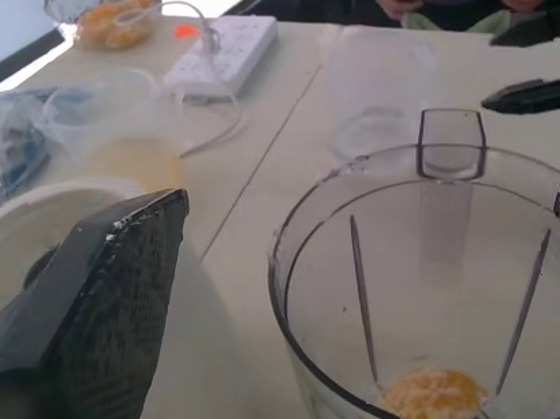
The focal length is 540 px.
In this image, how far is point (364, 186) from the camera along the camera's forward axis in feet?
0.767

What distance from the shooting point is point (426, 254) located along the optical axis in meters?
0.261

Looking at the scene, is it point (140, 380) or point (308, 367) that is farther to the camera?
point (308, 367)

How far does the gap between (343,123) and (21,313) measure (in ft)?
1.669

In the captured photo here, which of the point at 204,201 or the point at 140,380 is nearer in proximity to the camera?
the point at 140,380

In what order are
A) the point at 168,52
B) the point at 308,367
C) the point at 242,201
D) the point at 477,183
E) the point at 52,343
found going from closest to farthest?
the point at 52,343 → the point at 308,367 → the point at 477,183 → the point at 242,201 → the point at 168,52

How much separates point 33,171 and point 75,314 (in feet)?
1.728

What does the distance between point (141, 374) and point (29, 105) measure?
0.582m

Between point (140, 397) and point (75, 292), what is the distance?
0.073ft

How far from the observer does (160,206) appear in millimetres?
91

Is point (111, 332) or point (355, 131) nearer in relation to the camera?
point (111, 332)

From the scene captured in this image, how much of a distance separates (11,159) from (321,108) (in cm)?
31.5

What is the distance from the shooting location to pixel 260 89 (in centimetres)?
62.5

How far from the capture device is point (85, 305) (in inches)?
2.53

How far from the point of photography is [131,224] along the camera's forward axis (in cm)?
8.0

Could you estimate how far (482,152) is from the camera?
22.3 centimetres

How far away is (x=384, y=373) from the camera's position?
32.6 centimetres

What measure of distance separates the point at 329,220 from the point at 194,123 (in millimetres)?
386

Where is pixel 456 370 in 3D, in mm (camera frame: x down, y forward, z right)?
(85, 286, 93)

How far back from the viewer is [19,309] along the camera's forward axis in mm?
65

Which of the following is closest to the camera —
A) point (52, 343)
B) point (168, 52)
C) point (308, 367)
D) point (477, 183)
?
point (52, 343)

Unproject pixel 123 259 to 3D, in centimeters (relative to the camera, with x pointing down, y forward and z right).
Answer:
(0.7, 7.4, -2.1)

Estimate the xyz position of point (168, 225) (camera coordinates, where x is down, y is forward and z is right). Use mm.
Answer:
(3, 92, -18)
